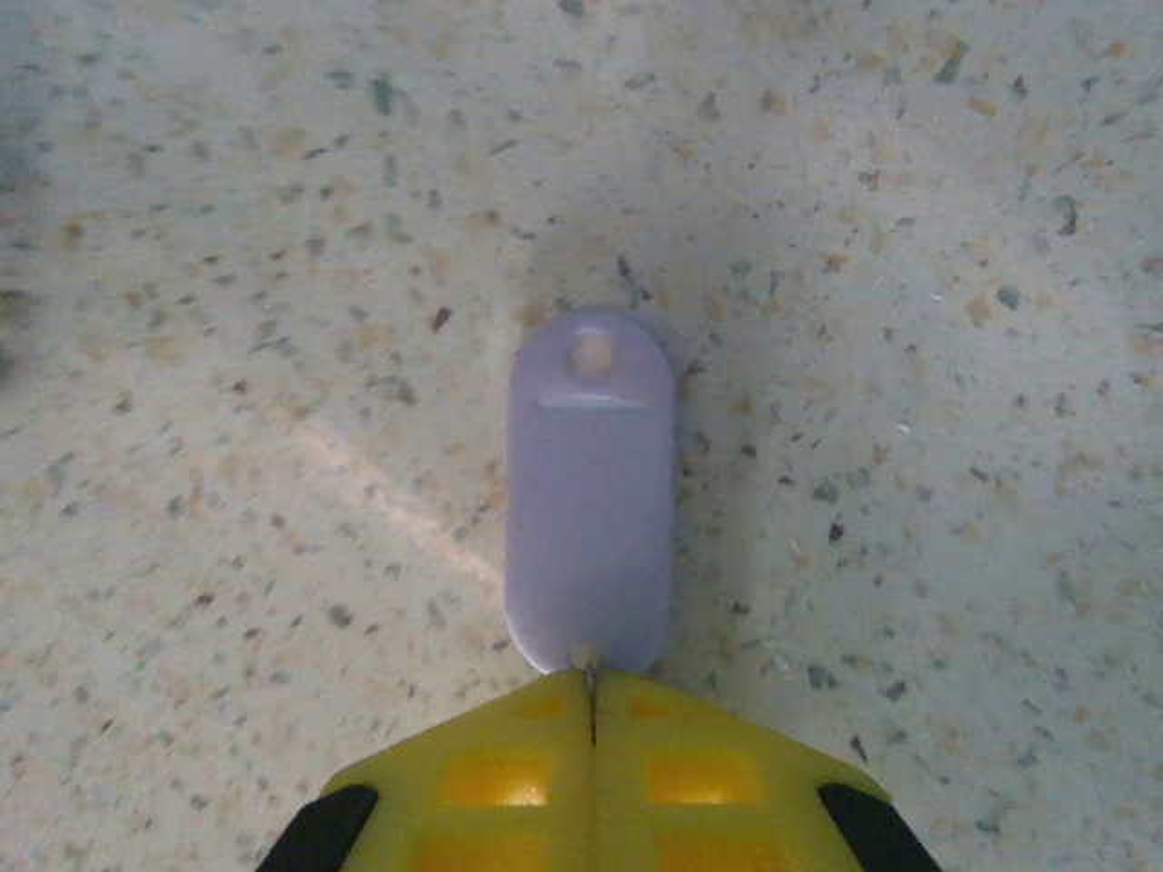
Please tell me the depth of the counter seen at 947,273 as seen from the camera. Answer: approx. 8.5 cm
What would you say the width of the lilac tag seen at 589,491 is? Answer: approx. 2.2 cm
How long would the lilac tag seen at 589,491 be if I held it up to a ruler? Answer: approx. 4.6 cm
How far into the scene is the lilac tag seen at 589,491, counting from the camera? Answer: approx. 9.4 cm
